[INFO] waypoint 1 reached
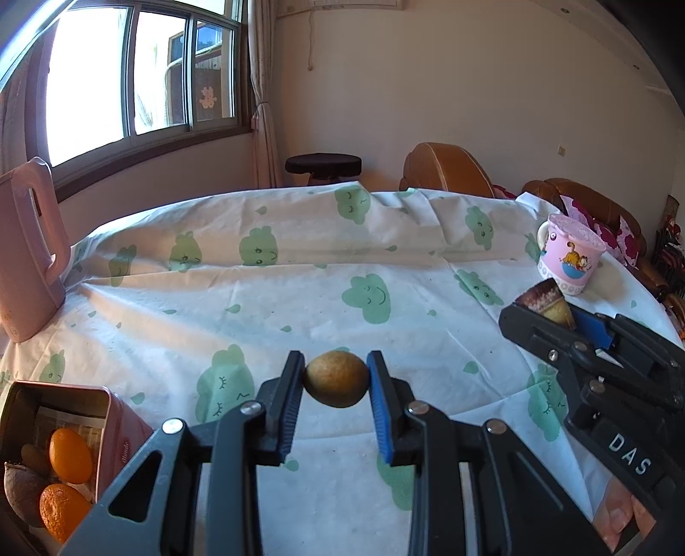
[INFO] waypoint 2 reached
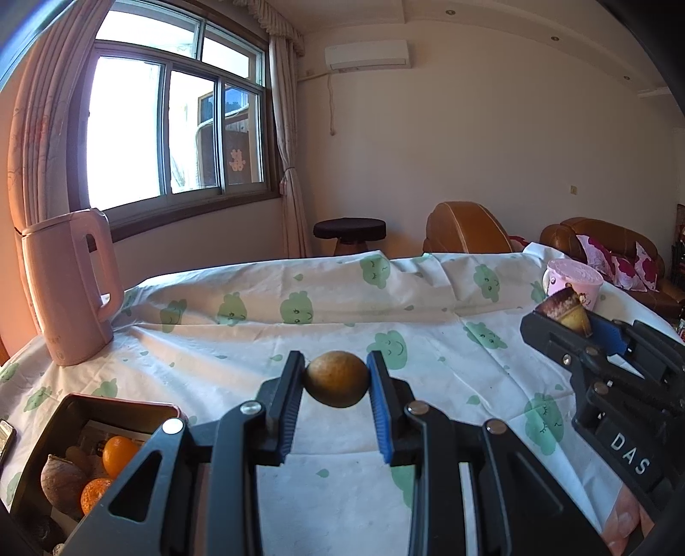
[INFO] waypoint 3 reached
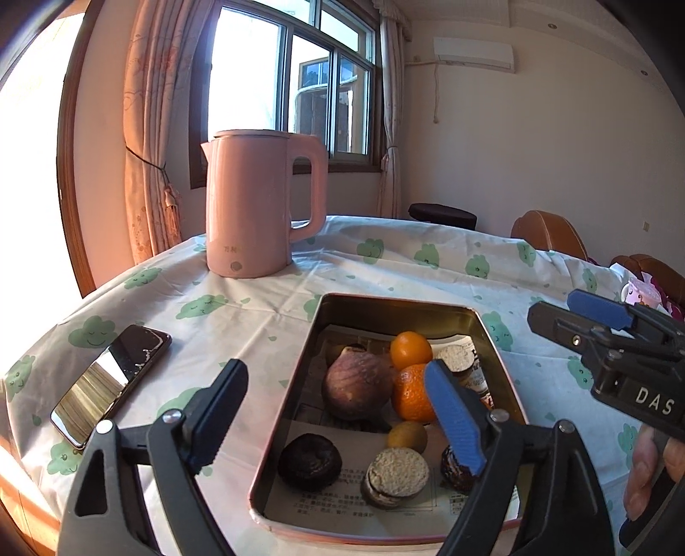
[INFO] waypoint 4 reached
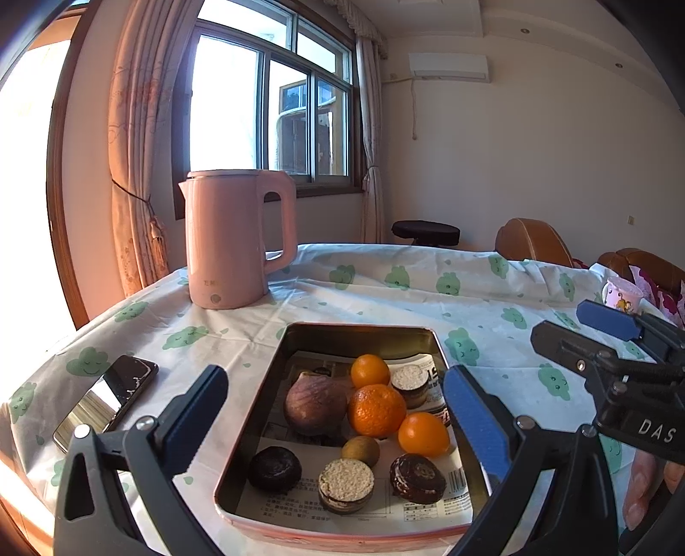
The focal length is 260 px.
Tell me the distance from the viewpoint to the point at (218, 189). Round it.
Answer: It's about 32 cm away.
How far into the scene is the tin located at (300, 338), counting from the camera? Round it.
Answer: 27 cm from the camera.
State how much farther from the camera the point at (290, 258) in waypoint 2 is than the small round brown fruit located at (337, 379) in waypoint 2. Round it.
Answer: About 227 cm further away.
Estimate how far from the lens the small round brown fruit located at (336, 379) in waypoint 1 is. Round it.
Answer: I'd say 10 cm.
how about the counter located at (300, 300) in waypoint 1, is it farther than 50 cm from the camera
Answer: nope
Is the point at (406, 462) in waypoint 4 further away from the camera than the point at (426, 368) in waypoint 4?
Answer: nope
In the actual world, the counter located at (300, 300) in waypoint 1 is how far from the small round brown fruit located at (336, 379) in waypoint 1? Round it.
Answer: Just about 14 cm.
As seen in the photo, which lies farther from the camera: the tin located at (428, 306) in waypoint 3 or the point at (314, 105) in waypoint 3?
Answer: Farther: the point at (314, 105) in waypoint 3
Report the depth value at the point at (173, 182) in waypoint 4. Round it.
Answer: 85 cm or so.
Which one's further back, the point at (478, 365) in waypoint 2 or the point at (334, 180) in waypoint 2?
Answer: The point at (334, 180) in waypoint 2 lies farther out.
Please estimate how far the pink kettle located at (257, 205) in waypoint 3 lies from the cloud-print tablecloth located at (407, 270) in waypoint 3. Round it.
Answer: Straight line: 24 cm.
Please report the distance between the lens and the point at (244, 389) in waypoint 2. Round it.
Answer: Somewhere near 23 cm.
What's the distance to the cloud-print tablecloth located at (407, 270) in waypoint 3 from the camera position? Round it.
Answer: Roughly 39 cm from the viewpoint.
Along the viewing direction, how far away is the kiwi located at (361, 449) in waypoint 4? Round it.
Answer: That's 15 cm.
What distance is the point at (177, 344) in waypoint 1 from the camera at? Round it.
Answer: I'd say 18 cm.
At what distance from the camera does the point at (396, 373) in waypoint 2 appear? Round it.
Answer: I'd estimate 24 cm.
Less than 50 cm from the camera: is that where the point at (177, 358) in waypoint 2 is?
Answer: yep
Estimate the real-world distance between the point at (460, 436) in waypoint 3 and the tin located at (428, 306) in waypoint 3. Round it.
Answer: Roughly 17 cm.
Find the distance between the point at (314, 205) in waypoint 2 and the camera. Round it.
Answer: 246 cm from the camera.
